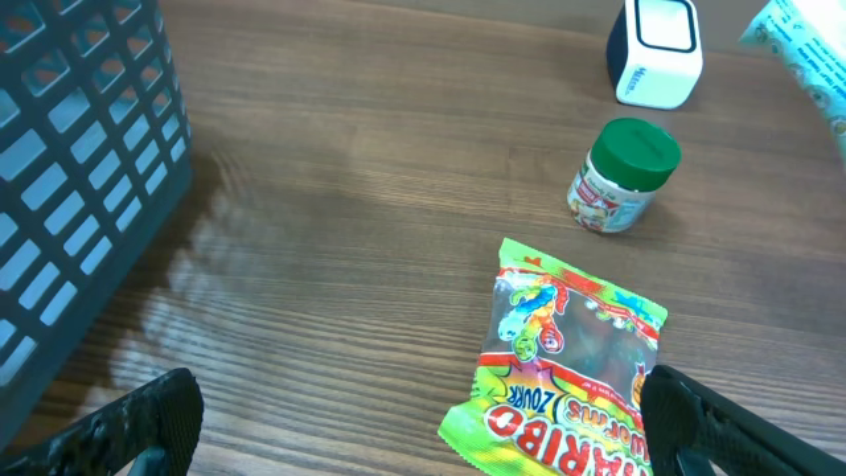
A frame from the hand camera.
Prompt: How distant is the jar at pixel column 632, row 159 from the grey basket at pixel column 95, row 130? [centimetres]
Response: 37.1 centimetres

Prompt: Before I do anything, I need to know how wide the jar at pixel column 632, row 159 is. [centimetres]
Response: 6.4 centimetres

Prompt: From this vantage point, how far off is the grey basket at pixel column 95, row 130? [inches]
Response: 10.0 inches

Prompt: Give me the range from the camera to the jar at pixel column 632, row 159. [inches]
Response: 13.3 inches

